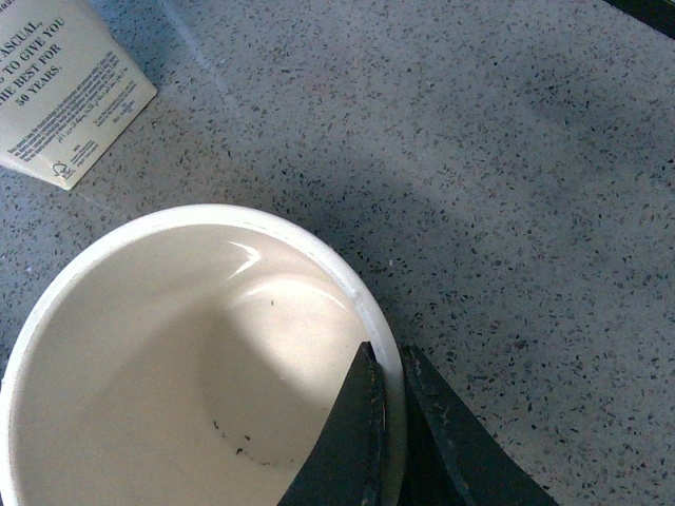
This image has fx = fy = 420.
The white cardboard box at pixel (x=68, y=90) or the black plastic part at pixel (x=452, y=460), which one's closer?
The black plastic part.
